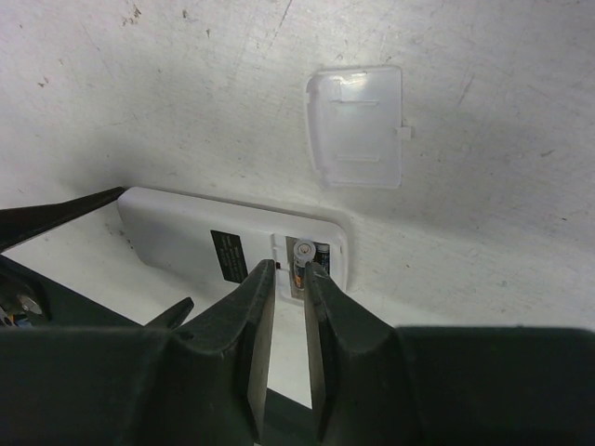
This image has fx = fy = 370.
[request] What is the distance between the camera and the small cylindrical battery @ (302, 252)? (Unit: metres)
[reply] 0.18 metres from the camera.
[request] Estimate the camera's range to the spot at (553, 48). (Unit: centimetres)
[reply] 11 centimetres, roughly.
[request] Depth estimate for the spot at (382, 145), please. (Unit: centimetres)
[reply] I'd estimate 15 centimetres.
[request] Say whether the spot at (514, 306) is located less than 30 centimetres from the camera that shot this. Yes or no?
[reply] Yes.
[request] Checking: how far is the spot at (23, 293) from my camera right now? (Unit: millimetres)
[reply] 371 millimetres.
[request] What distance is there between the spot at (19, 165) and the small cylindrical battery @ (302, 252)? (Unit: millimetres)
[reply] roughly 215 millimetres
